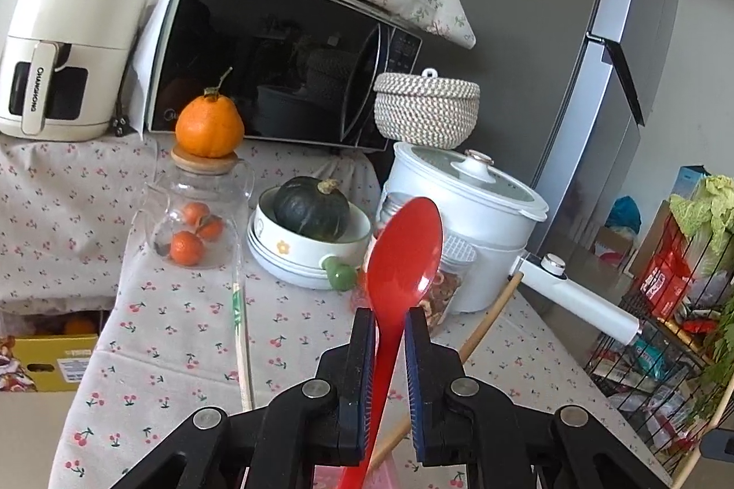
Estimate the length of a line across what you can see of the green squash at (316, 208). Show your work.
True span ≈ 9.9 cm
Endpoints: (272, 204), (350, 212)
Apparent span = √((350 - 272)² + (212 - 204)²) = 78 px
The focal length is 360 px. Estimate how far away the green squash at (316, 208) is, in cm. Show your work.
Depth = focal length × true span / apparent span = 360 × 9.9 / 78 = 45.7 cm
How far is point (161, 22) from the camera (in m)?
0.339
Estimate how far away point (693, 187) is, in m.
0.921
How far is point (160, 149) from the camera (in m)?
0.446
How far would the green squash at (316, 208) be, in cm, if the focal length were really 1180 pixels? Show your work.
Depth = focal length × true span / apparent span = 1180 × 9.9 / 78 = 149.8 cm
